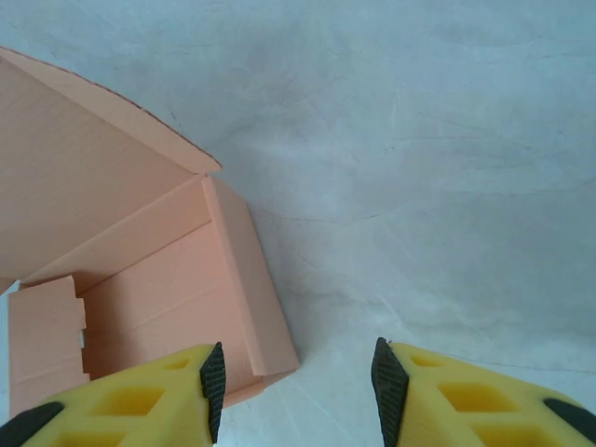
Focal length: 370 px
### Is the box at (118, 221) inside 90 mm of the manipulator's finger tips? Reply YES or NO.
NO

